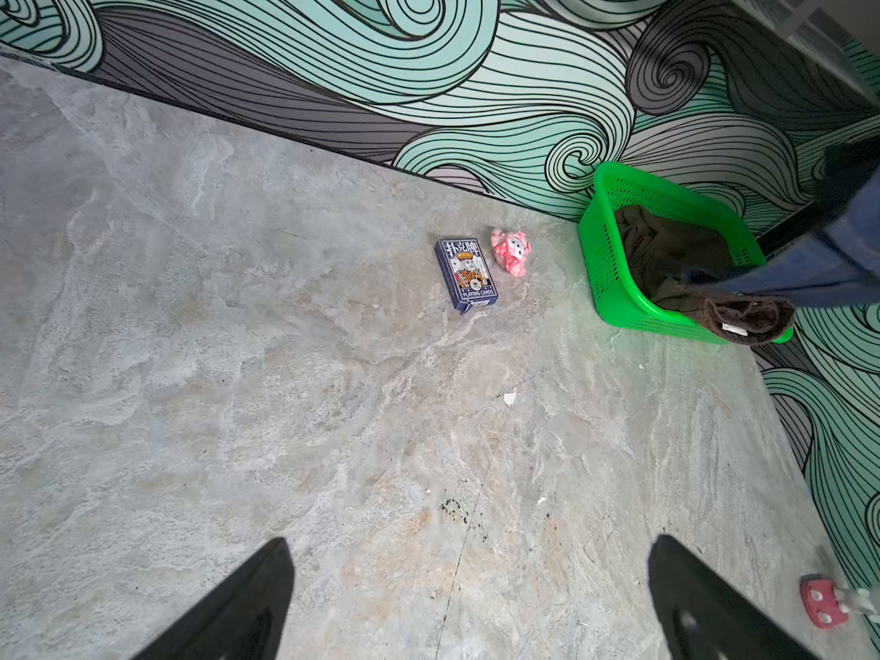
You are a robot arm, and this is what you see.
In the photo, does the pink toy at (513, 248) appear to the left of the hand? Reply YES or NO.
NO

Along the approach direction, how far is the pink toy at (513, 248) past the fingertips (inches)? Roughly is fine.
17 inches

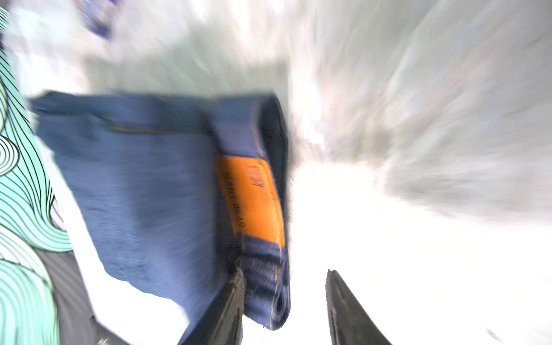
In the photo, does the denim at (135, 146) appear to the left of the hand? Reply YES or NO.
YES

